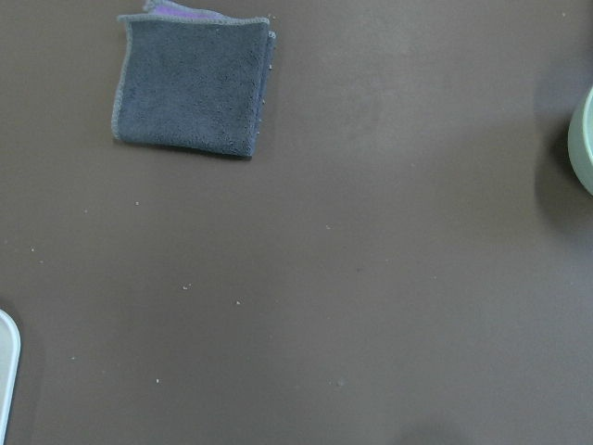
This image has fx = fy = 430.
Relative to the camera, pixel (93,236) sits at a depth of thirty-six centimetres.
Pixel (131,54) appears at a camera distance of thirty-eight centimetres.
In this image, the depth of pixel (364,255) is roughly thirty-six centimetres.
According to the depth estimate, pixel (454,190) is thirty-seven centimetres from the camera.
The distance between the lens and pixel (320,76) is thirty-eight centimetres.
